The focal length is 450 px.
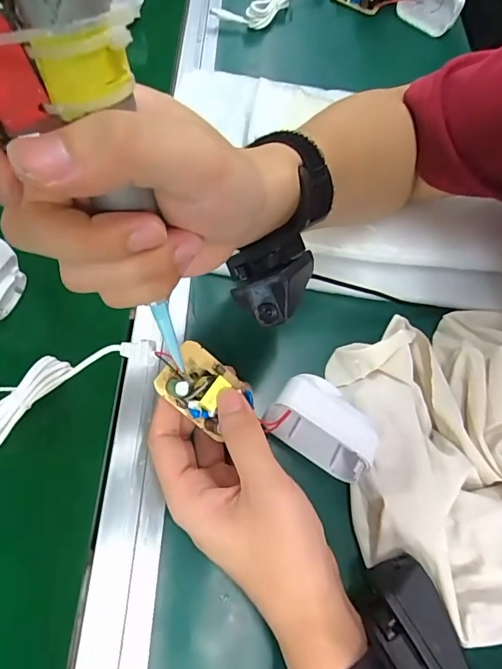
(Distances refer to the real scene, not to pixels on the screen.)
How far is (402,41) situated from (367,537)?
0.574 m

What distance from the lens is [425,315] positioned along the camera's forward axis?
0.379 meters

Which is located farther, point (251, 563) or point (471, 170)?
point (471, 170)

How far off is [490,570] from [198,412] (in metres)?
0.178

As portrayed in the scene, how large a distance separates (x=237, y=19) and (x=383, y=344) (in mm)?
431

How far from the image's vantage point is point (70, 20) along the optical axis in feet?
0.346

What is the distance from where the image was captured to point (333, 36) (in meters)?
0.564

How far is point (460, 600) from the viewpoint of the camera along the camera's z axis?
0.269m

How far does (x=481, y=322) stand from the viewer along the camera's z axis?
366 mm

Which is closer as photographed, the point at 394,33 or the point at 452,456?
the point at 452,456

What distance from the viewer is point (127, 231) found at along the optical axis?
0.486ft

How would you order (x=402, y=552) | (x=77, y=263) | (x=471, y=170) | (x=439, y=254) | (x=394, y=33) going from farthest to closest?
(x=394, y=33), (x=439, y=254), (x=471, y=170), (x=402, y=552), (x=77, y=263)

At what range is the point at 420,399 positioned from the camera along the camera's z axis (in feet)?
1.040

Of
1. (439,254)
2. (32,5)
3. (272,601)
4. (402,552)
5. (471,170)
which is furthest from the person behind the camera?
(439,254)

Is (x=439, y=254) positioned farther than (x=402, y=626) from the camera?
Yes

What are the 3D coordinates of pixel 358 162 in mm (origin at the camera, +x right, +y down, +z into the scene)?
(76, -126, 329)

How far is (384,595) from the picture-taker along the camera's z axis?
9.84 inches

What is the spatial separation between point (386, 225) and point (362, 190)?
0.051 meters

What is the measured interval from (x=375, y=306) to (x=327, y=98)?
208 millimetres

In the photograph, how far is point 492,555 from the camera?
0.267 metres

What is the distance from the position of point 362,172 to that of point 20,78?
0.859 feet

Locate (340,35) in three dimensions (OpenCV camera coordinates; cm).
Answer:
(11.1, -38.0, 56.5)

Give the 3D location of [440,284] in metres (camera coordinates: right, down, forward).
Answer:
(0.148, -0.042, 0.374)
